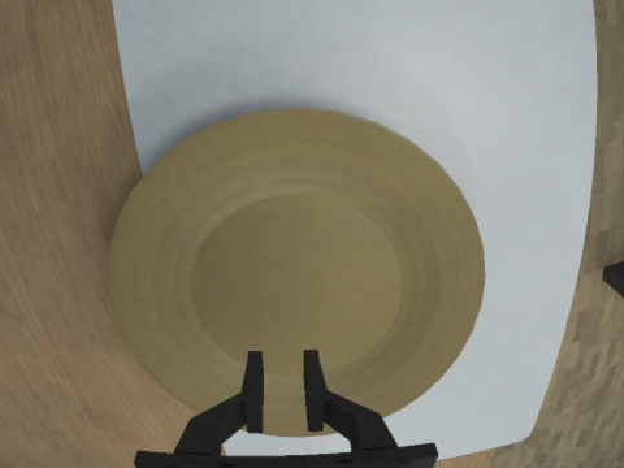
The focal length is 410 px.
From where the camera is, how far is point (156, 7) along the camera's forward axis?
186 millimetres

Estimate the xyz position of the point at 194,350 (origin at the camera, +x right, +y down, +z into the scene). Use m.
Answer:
(-0.078, 0.078, 0.261)

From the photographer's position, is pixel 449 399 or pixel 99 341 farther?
pixel 449 399

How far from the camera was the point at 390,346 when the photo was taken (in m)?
0.267

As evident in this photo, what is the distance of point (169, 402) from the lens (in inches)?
11.57

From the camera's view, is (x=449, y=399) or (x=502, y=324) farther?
(x=449, y=399)

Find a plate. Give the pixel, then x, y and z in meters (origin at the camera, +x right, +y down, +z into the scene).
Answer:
[297, 264], at (-0.009, 0.018, 0.243)

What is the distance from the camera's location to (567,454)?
1.811m

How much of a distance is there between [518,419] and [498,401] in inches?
1.69

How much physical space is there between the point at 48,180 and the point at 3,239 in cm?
6.8

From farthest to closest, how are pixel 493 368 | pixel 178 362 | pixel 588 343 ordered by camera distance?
pixel 588 343
pixel 493 368
pixel 178 362

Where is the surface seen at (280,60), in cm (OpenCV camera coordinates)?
(-1.6, -9.1, 20.2)

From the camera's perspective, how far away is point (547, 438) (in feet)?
5.645

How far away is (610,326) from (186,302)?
1.875 meters

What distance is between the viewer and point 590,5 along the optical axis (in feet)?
0.618

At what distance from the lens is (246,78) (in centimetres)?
20.5

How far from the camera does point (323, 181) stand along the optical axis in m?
0.221

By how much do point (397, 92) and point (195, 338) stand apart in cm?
19.7
